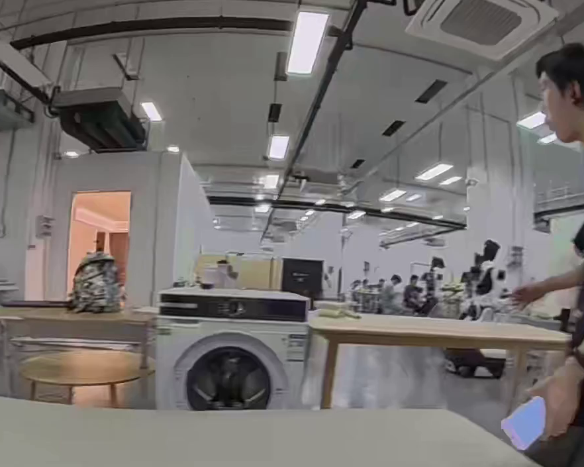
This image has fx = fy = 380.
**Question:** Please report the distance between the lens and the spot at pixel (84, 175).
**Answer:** 6164 millimeters.

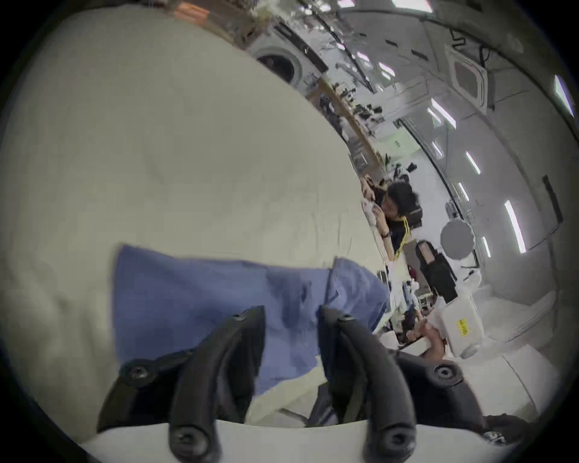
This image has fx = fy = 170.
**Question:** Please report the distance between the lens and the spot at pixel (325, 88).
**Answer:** 1135 millimeters.

